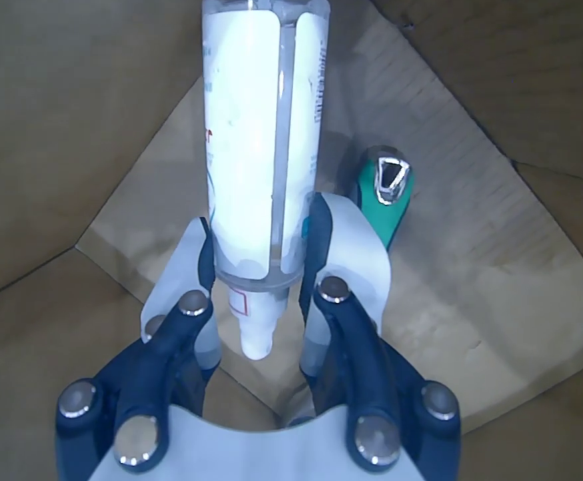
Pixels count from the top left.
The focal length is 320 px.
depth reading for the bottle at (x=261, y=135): 92 mm
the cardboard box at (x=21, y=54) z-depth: 62 mm
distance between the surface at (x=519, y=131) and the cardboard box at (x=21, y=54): 164 mm
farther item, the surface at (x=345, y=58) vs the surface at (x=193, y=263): the surface at (x=345, y=58)
